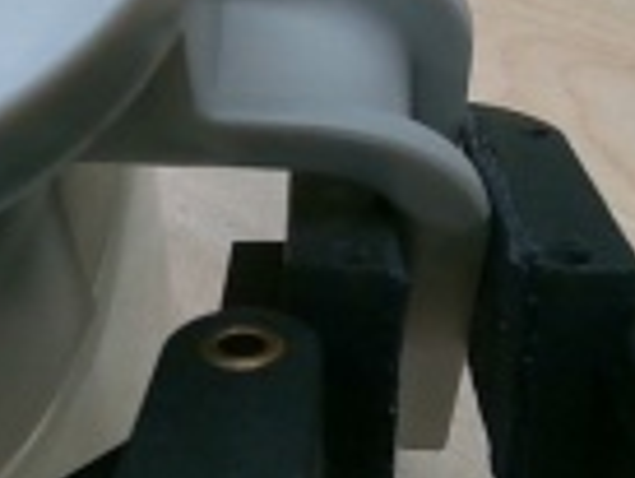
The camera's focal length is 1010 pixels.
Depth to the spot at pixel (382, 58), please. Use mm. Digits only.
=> 91
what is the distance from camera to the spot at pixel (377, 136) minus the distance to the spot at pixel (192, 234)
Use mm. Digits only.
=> -89
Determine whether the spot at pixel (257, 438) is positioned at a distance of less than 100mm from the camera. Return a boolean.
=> true
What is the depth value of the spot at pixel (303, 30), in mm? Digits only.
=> 89
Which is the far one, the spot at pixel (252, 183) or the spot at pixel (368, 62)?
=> spot at pixel (252, 183)
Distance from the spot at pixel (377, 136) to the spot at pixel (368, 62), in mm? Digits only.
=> 11
